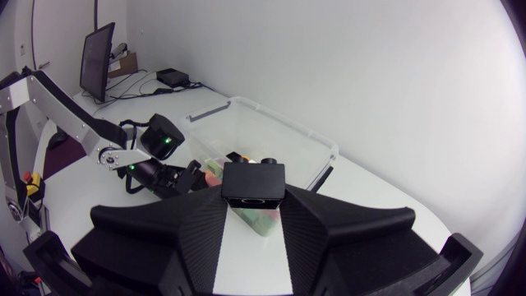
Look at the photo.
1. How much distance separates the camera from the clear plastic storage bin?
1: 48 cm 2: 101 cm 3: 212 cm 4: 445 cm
1
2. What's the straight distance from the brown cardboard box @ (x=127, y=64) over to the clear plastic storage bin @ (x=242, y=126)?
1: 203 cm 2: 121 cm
1
